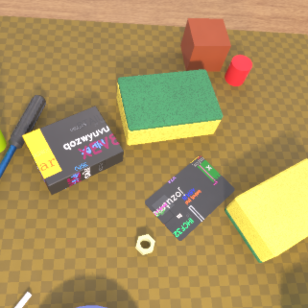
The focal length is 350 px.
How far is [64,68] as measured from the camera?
0.419 metres

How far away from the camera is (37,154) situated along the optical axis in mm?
336

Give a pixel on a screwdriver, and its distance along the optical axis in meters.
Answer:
(14,143), 0.350 meters

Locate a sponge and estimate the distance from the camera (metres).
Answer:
[284,210], 0.328 metres

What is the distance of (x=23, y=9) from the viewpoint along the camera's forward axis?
4.522 ft

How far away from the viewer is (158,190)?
14.20 inches

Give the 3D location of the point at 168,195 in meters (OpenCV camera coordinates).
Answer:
(0.015, 0.043, 0.360)

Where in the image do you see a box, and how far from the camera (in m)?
[73,149], 0.343 m

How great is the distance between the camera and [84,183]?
13.94 inches

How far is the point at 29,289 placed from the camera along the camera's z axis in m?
0.302

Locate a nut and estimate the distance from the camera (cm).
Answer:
[149,240], 33.0 cm

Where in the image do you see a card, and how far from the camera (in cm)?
[189, 198], 36.1 cm

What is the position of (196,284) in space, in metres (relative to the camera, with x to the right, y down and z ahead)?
(0.039, 0.122, 0.323)

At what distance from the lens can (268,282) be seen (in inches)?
13.08

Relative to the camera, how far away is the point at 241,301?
32.1 centimetres
